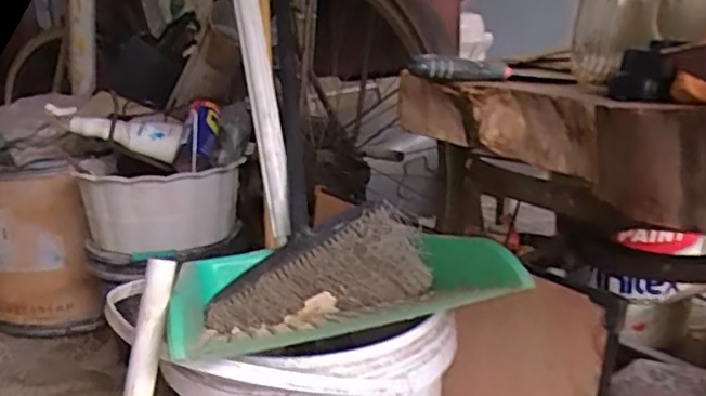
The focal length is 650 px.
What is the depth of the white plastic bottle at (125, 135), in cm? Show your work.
Edge pixels: (68, 130), (182, 139)
True span: about 21.3 cm
Apparent span = sqrt((182 - 68)^2 + (139 - 130)^2) = 114 px
Distance from the camera = focal length * true span / apparent span = 650 * 21.3 / 114 = 121.4 cm
